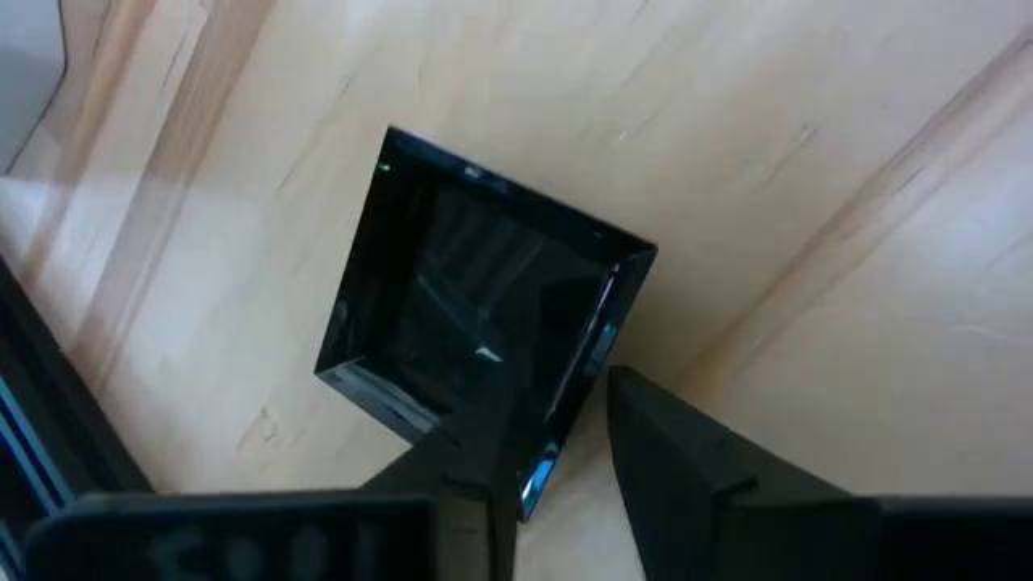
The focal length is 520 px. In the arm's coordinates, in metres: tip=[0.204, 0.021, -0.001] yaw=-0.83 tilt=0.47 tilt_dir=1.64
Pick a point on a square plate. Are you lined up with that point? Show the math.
Square plate: pixel (481, 375)
Going straight down, the gripper lands at: (569, 386)
Offset right in the image ≈ -0.018 m
Offset up in the image ≈ 0.001 m
Image right, in the arm's axes = (cos(yaw), sin(yaw)) = (cos(-0.83), sin(-0.83)) = (0.675, -0.738)
Image up, in the arm's axes = (-sin(yaw), cos(yaw)) = (0.738, 0.675)
Move = offset right · image right + offset up · image up = -0.018 · (0.675, -0.738) + 0.001 · (0.738, 0.675) = (-0.011, 0.014) m
Goal = tip + move = (0.204, 0.021) + (-0.011, 0.014) = (0.193, 0.035) m
Length of the move = √((-0.011)² + 0.014²) = 0.018 m
Lined up (within 0.02 m)? 0.018 < 0.02, so yes
